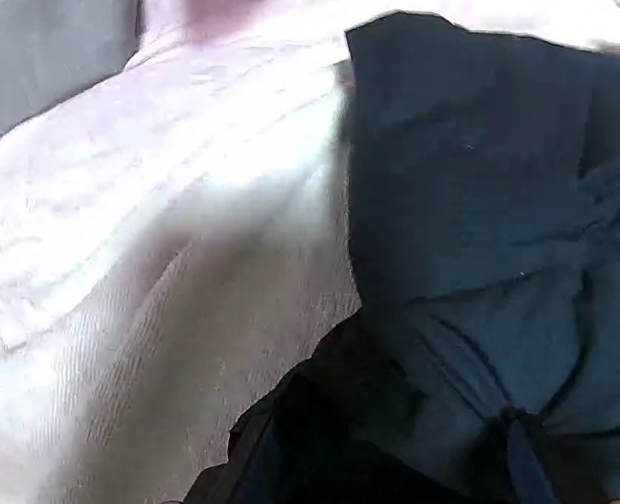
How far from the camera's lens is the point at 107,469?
0.12m

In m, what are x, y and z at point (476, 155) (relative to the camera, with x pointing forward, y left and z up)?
(0.130, -0.050, 0.031)

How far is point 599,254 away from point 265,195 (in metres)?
0.12

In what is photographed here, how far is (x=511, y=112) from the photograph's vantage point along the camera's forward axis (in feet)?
0.47

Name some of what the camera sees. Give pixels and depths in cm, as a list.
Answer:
- white sheet (96, 261): 17.5 cm

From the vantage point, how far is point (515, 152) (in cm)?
12.9

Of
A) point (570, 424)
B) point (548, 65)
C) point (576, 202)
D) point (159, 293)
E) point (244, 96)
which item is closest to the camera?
point (570, 424)

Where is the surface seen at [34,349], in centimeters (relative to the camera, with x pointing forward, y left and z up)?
(15.0, 11.0, -3.3)

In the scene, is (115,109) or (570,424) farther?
(115,109)

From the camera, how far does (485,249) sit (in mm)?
113

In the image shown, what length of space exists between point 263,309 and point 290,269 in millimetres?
18

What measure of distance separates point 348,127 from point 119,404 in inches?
5.75

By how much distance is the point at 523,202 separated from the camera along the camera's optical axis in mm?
116

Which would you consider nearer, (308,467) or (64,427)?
(308,467)

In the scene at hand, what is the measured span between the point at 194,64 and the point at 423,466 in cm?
28.7

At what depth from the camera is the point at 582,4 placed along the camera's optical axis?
29.1 centimetres

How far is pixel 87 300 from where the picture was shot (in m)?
0.16

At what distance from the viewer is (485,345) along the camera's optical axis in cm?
10.1
